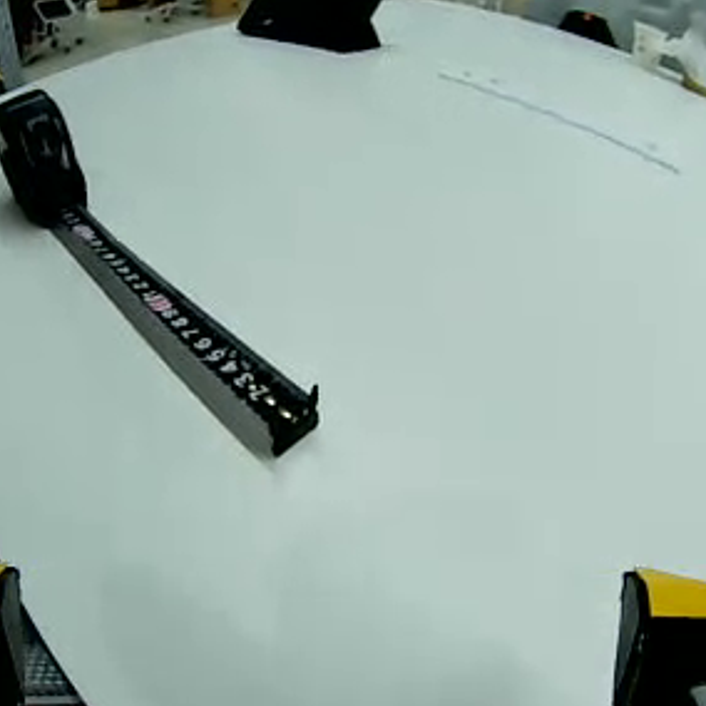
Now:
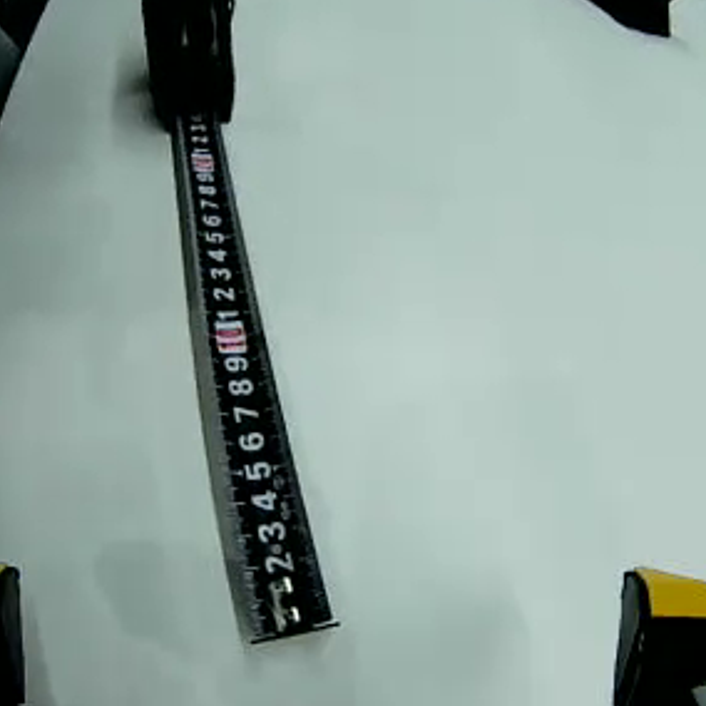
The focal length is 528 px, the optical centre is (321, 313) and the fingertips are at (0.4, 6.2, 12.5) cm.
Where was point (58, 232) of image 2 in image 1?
out of view
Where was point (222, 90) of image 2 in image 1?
[78, 189]
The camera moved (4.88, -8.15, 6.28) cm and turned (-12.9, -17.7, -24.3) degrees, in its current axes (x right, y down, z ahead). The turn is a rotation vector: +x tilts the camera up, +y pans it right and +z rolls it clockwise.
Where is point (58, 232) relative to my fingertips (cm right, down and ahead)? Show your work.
Match in image 1: out of view, so can't triangulate
Depth ≈ 21.7 cm
Right of the camera ≈ -11.9 cm
Down from the camera ≈ -3.7 cm
Offset = (right, down, depth) - fingertips = (-11.9, -3.7, 21.7) - (0.4, 6.2, 12.5) = (-12.3, -9.9, 9.2) cm
Would the fingertips close on that exact spot? no
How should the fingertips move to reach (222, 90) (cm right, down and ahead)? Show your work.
Match in image 1: (78, 189)
Lens distortion: too large to triangulate
Depth ≈ 25.1 cm
Right of the camera ≈ -5.1 cm
Down from the camera ≈ -11.5 cm
Offset = (right, down, depth) - fingertips = (-5.1, -11.5, 25.1) - (0.4, 6.2, 12.5) = (-5.5, -17.7, 12.6) cm
Would the fingertips close on that exact spot? no
